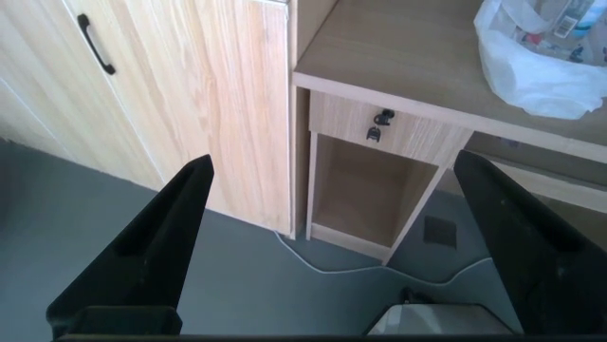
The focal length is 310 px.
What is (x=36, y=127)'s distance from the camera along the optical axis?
103.7 cm

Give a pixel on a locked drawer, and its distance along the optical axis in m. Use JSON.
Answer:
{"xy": [383, 123], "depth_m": 0.556}

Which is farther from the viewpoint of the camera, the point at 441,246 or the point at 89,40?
the point at 441,246

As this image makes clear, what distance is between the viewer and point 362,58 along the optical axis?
1.877 feet

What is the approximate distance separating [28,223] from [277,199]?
0.97 m

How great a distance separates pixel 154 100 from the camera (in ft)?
2.36

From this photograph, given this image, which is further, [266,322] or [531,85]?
[266,322]

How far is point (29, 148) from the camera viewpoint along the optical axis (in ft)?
4.40

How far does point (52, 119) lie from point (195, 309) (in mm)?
740

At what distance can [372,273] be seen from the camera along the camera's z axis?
3.468 feet

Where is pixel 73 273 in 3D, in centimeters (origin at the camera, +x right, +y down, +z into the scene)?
(-76.0, 30.9, 103.4)

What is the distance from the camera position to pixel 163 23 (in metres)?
0.55

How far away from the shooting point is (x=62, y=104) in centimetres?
86.8

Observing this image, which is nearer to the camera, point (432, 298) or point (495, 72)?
point (495, 72)

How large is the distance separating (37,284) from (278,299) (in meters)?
0.79

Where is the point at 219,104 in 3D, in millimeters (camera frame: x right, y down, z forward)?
(-176, -161, 663)

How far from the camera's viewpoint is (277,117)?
640 millimetres

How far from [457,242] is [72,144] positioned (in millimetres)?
1380
